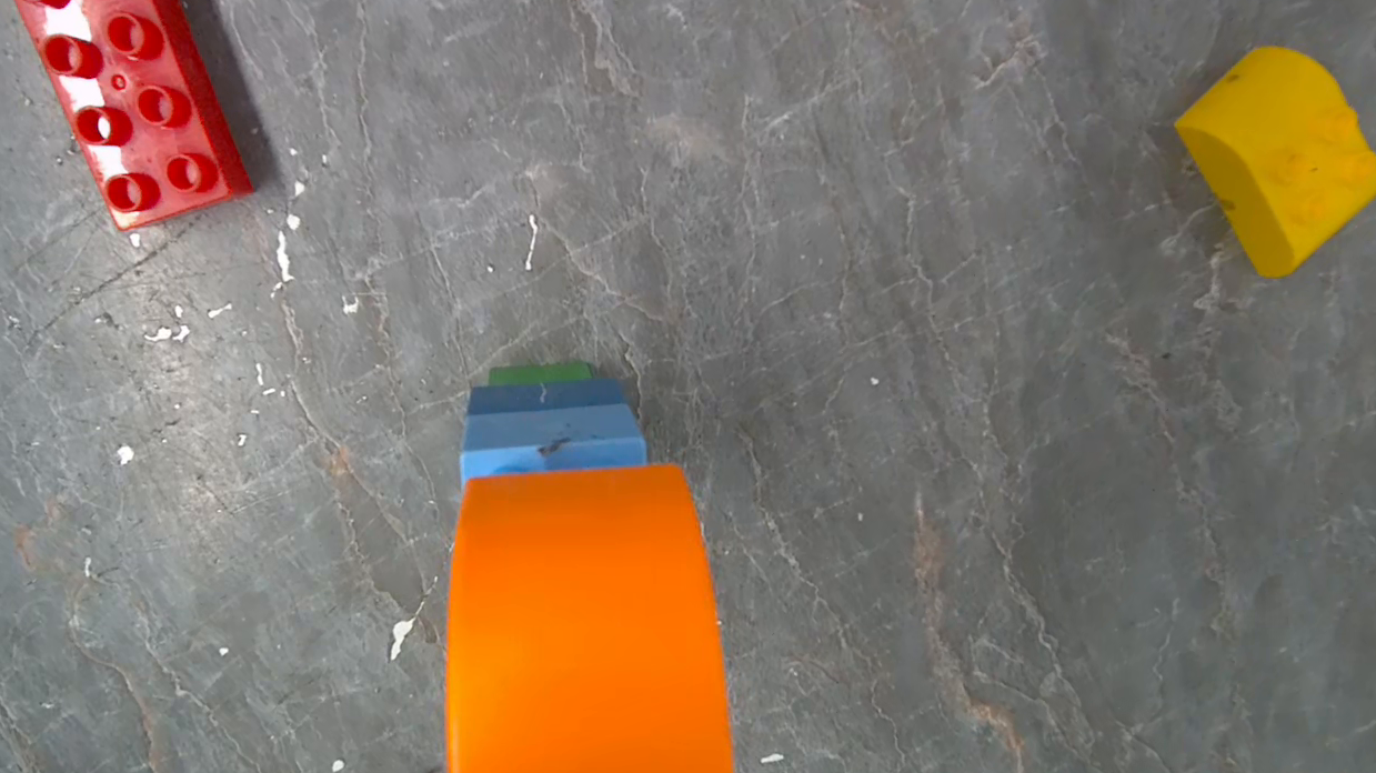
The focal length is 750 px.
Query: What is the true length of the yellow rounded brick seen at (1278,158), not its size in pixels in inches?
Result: 2.3
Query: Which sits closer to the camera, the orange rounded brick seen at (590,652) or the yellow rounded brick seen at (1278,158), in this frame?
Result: orange rounded brick
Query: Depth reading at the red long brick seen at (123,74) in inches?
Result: 7.4
